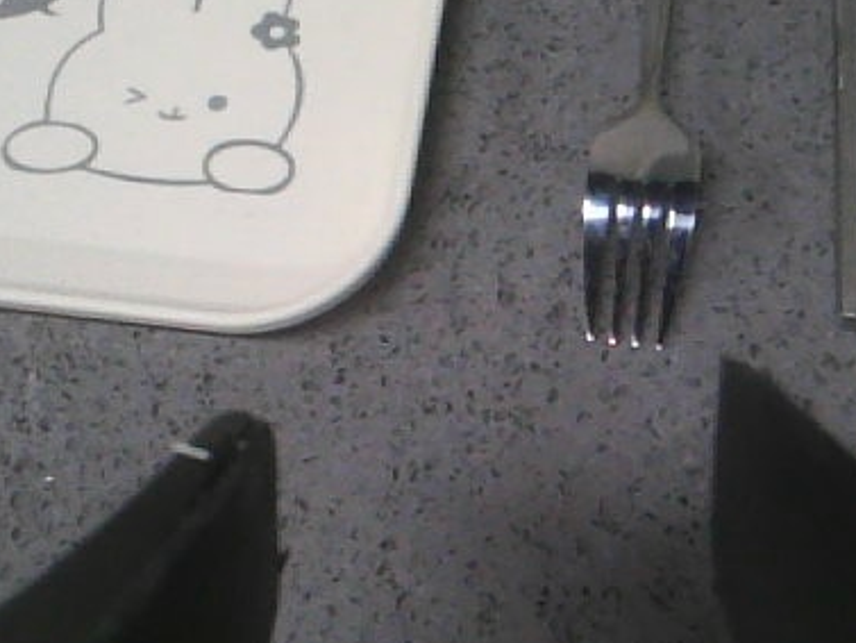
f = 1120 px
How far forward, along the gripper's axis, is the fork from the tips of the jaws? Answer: 13.4 centimeters
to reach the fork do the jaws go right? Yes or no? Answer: yes
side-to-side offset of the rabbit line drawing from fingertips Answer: 7.5 centimeters to the left
